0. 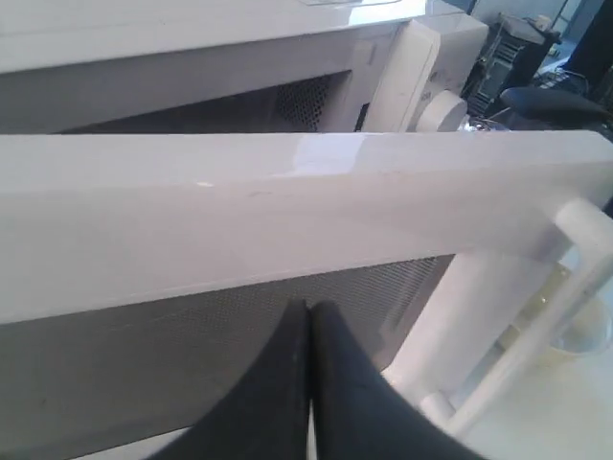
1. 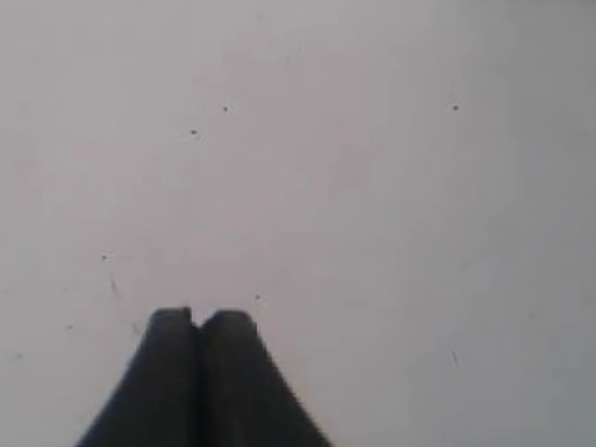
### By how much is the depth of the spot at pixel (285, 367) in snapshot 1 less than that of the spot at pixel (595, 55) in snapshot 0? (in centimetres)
346.1 cm.

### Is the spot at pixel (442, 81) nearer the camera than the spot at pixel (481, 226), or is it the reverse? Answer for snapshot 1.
The spot at pixel (481, 226).

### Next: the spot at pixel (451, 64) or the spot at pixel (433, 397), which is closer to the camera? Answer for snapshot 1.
The spot at pixel (433, 397).

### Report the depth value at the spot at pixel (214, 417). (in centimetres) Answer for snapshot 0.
Approximately 6.9 cm.

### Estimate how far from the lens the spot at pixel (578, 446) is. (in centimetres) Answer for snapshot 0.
Approximately 38.9 cm.

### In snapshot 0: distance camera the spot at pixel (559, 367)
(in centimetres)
Approximately 45.4 cm.

